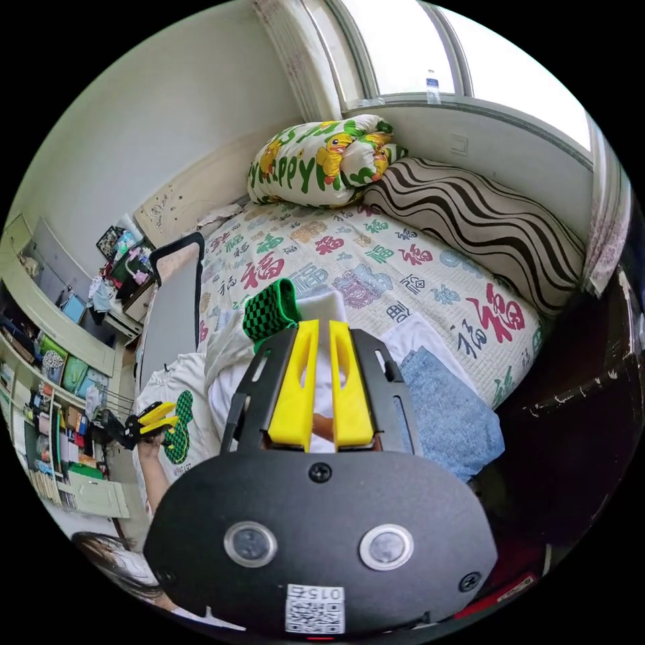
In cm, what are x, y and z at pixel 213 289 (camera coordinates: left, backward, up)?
(56.1, -86.2, 18.5)

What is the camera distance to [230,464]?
0.144 feet

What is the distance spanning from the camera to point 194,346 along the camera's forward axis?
26.59 inches

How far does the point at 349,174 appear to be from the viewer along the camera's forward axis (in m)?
0.736

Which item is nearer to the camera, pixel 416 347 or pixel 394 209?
pixel 416 347

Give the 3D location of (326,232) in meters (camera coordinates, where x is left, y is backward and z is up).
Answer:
(-0.010, -0.851, 0.455)

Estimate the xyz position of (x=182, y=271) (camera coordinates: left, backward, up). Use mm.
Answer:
(1064, -1154, 413)

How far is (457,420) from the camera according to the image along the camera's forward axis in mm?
298

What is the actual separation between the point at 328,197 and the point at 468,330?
2.830ft

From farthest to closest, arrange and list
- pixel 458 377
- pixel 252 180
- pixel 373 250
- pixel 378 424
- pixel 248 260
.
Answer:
1. pixel 252 180
2. pixel 248 260
3. pixel 373 250
4. pixel 458 377
5. pixel 378 424

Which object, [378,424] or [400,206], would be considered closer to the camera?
[378,424]

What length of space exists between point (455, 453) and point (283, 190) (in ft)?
4.660

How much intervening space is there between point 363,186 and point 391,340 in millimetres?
854

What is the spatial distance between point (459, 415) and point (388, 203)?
0.882 metres

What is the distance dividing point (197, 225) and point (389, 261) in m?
1.584

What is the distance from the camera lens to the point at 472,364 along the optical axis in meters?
0.387

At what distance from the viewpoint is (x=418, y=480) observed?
4.0 centimetres

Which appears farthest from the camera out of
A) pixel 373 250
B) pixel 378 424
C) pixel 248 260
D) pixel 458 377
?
pixel 248 260

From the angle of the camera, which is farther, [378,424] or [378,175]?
[378,175]

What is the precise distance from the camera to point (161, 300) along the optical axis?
102.5 cm

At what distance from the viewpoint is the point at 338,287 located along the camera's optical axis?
631 mm

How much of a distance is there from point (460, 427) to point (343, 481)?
1.298ft

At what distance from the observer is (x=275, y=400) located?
0.232ft
